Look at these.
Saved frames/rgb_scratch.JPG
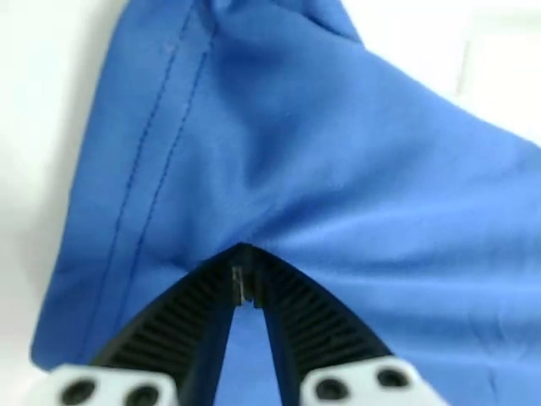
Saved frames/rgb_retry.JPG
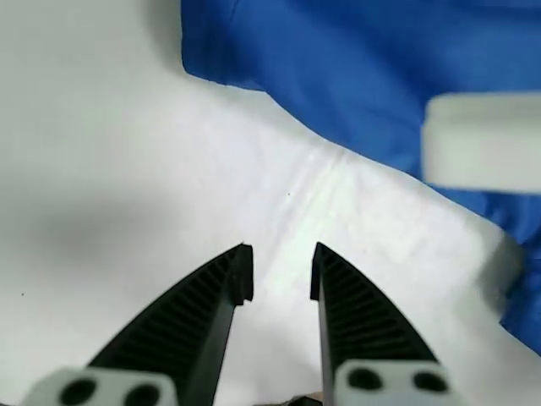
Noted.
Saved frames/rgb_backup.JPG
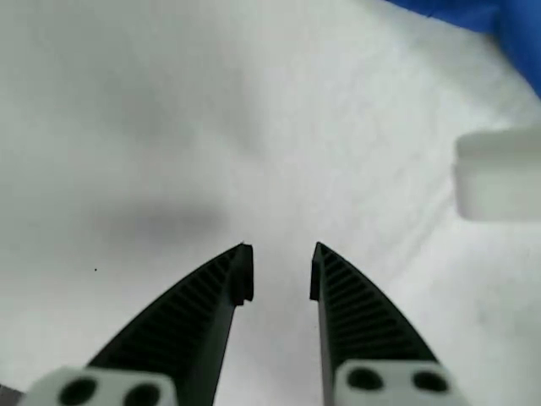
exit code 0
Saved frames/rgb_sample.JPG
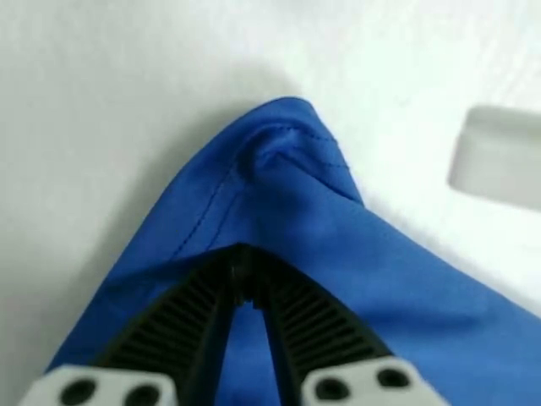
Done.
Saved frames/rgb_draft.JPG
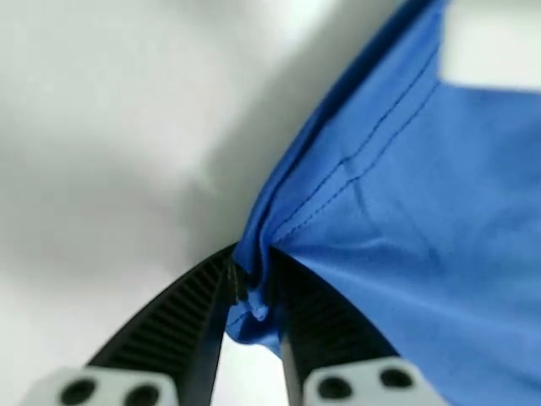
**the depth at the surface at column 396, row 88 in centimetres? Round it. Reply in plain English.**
The surface at column 396, row 88 is at a depth of 12 cm.

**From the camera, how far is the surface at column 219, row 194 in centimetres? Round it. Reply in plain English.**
From the lens, the surface at column 219, row 194 is about 13 cm away.

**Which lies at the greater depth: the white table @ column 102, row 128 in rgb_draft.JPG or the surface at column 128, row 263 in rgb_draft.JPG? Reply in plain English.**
Of the two, the white table @ column 102, row 128 in rgb_draft.JPG and the surface at column 128, row 263 in rgb_draft.JPG, the farther is the surface at column 128, row 263 in rgb_draft.JPG.

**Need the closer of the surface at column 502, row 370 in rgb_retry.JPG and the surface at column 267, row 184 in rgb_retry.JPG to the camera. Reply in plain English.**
Comparing the surface at column 502, row 370 in rgb_retry.JPG and the surface at column 267, row 184 in rgb_retry.JPG, the smaller distance from the camera belongs to the surface at column 267, row 184 in rgb_retry.JPG.

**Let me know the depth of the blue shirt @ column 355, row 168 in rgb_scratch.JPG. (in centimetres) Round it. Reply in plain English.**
The blue shirt @ column 355, row 168 in rgb_scratch.JPG is at a depth of 11 cm.

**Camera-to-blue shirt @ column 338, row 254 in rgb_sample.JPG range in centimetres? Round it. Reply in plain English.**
From where the picture was taken, the blue shirt @ column 338, row 254 in rgb_sample.JPG is about 12 cm away.

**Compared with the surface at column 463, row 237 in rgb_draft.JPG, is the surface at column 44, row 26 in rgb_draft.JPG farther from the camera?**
no

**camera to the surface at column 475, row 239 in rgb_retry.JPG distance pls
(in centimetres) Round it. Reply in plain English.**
Measured from the camera, the surface at column 475, row 239 in rgb_retry.JPG is 20 cm away.

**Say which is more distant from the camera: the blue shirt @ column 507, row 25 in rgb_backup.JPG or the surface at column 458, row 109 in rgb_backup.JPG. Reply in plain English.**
In terms of distance to the camera, between the blue shirt @ column 507, row 25 in rgb_backup.JPG and the surface at column 458, row 109 in rgb_backup.JPG the larger belongs to the surface at column 458, row 109 in rgb_backup.JPG.

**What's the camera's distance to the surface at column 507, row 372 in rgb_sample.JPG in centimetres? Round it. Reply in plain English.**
From where the picture was taken, the surface at column 507, row 372 in rgb_sample.JPG is about 13 cm away.

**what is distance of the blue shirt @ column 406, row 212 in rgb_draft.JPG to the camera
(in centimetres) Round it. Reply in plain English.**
The range from the camera to the blue shirt @ column 406, row 212 in rgb_draft.JPG is 14 cm.

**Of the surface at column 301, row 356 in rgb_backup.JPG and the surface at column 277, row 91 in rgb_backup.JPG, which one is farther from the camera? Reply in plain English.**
From the camera's viewpoint, the farther of the surface at column 277, row 91 in rgb_backup.JPG and the surface at column 301, row 356 in rgb_backup.JPG is the surface at column 301, row 356 in rgb_backup.JPG.

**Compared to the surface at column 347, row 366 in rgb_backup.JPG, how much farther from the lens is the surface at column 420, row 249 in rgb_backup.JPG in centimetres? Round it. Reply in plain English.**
The depth of the surface at column 420, row 249 in rgb_backup.JPG exceeds that of the surface at column 347, row 366 in rgb_backup.JPG by 9 cm.

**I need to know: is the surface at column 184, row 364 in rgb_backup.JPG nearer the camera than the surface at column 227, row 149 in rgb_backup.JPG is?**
yes

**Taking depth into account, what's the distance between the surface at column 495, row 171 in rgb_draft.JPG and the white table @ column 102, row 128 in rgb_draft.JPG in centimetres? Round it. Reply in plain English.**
The direct distance between the surface at column 495, row 171 in rgb_draft.JPG and the white table @ column 102, row 128 in rgb_draft.JPG works out to 13 cm.

